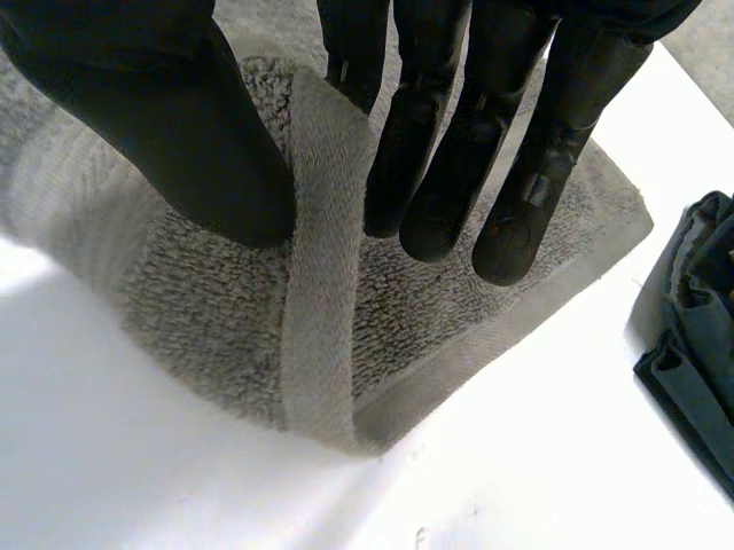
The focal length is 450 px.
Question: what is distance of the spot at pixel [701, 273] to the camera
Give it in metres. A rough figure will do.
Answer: Close to 0.26 m.

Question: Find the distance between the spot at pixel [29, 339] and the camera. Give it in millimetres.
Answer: Roughly 122 mm from the viewpoint.

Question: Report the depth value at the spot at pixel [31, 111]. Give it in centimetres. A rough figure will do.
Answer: The spot at pixel [31, 111] sits about 14 cm away.

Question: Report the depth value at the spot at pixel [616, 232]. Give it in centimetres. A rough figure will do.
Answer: Its depth is about 28 cm.

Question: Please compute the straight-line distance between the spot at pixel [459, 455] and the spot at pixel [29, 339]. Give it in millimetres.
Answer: I get 144 mm.

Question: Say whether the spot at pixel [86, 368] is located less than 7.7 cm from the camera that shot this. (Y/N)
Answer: N

